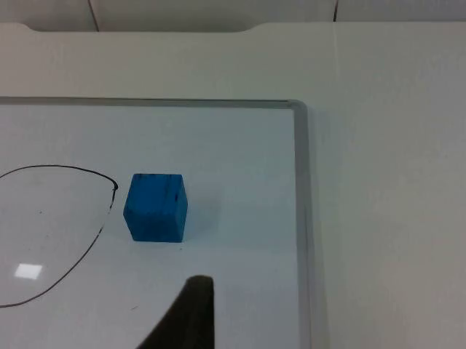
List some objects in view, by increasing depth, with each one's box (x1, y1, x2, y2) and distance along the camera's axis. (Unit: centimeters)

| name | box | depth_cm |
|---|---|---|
| blue cube | [124, 174, 188, 242] | 41.1 |
| whiteboard | [0, 100, 309, 349] | 45.1 |

